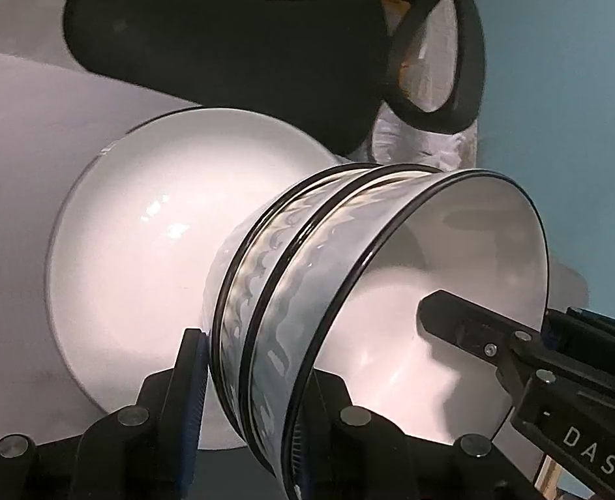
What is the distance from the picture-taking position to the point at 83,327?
0.166 metres

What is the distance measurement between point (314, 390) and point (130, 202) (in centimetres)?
14.0

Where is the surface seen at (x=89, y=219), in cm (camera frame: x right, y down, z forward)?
(-10.2, -1.4, 16.8)

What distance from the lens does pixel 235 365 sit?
0.098m

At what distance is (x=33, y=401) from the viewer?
0.595ft

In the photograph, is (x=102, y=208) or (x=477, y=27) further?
(x=477, y=27)

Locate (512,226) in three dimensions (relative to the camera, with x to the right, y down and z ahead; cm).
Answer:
(6.7, -0.7, 11.9)

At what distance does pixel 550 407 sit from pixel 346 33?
596 millimetres

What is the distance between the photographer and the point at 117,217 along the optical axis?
0.179m

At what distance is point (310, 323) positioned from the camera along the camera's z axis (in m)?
0.079

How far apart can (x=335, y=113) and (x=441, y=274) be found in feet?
1.452

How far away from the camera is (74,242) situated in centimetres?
16.3

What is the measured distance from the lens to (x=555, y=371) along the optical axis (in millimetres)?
106

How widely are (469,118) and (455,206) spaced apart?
395 millimetres

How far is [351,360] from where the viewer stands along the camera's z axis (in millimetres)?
152

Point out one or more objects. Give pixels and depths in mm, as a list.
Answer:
- stacked bowls (375, 318): 154 mm
- white plate (140, 240): 190 mm

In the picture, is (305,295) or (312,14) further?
(312,14)

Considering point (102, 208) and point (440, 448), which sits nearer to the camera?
point (440, 448)
